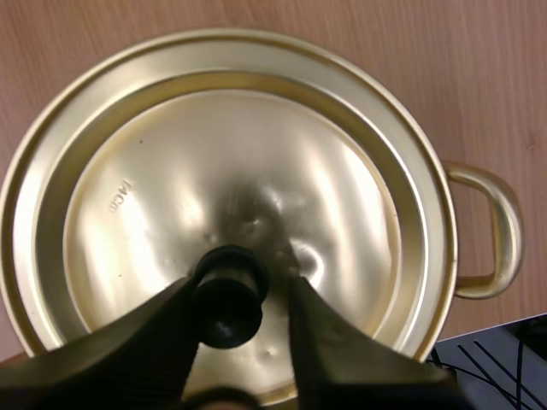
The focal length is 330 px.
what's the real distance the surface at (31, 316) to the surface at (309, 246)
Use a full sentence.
Taking depth into account, the surface at (31, 316) and the surface at (309, 246) are 0.120 m apart.

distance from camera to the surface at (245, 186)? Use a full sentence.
The distance from the camera to the surface at (245, 186) comes out to 0.143 m.

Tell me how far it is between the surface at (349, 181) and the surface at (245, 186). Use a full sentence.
The straight-line distance between the surface at (349, 181) and the surface at (245, 186) is 0.044 m.

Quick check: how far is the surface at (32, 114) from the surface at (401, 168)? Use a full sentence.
The surface at (32, 114) and the surface at (401, 168) sit about 0.198 m from each other.

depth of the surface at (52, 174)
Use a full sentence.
The range from the camera to the surface at (52, 174) is 0.132 m.

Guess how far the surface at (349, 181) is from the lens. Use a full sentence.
The range from the camera to the surface at (349, 181) is 0.143 m.

